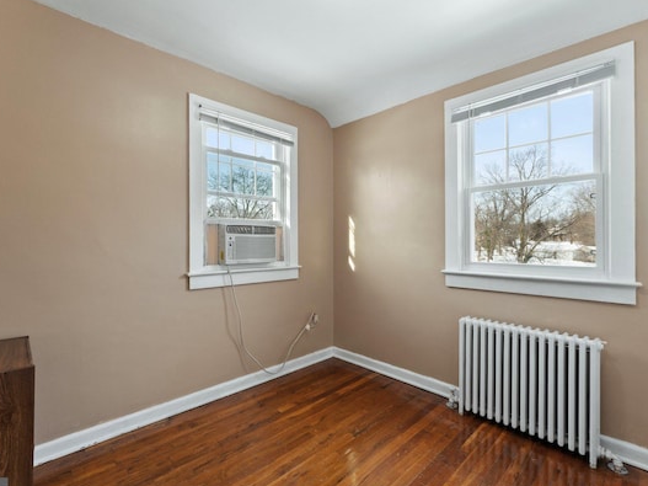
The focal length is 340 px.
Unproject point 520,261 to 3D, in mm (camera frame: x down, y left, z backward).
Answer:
(124, -1333, -2321)

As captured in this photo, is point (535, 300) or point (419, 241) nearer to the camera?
point (535, 300)

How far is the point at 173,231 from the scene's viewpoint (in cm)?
230

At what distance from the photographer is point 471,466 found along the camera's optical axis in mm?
1809

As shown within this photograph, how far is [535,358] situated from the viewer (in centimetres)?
202

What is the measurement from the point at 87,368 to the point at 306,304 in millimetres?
1766

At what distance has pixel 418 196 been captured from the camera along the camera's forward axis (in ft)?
9.07

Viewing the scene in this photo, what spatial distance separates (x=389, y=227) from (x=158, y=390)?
2161 mm

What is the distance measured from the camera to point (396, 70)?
8.48 feet

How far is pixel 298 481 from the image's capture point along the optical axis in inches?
66.5

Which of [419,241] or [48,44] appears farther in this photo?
[419,241]

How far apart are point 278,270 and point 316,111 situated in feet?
5.24

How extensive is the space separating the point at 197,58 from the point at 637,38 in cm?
264

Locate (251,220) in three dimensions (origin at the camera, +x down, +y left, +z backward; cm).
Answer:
(-18, 59, -272)

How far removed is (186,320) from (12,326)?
921 mm

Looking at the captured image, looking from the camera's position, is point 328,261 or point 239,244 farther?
point 328,261

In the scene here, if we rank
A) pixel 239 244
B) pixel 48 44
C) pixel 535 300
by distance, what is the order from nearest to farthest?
pixel 48 44 < pixel 535 300 < pixel 239 244

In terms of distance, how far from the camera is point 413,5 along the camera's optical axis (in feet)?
6.19

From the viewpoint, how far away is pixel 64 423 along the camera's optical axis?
6.08ft

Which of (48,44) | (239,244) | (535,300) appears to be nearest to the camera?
(48,44)

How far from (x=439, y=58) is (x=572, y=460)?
2606mm

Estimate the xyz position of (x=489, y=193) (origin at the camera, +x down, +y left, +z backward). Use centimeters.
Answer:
(-35, -119, -245)

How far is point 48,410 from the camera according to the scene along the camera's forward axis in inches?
71.1
